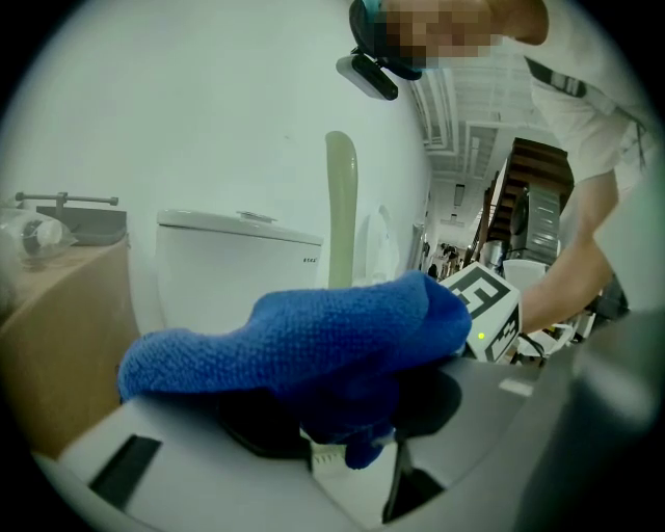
**Question:** How far away does the spot at [405, 245] sit from the point where this was shot?
(A) 3.6 ft
(B) 6.7 ft
(C) 1.9 ft
**Answer:** B

**Question:** Distance of the spot at [190, 265] from camera < 1 ft?
(A) Yes
(B) No
**Answer:** A

**Question:** please estimate depth for the spot at [308, 222]
(A) 1.0 ft
(B) 4.7 ft
(C) 10.3 ft
(D) 2.1 ft
**Answer:** D

**Question:** Which one is more distant from the lens: the spot at [468, 204] or the spot at [419, 266]?
(A) the spot at [419, 266]
(B) the spot at [468, 204]
**Answer:** B

**Question:** which is deeper the spot at [413, 234] or the spot at [367, 121]
(A) the spot at [367, 121]
(B) the spot at [413, 234]
**Answer:** B

**Question:** distance the spot at [405, 245] and the spot at [367, 121]
(A) 5.3 ft
(B) 3.0 ft
**Answer:** A

**Question:** I need the actual distance from the spot at [190, 265] to the spot at [308, 222], not the on-screen one.
(A) 1.7 ft
(B) 0.9 ft
**Answer:** A

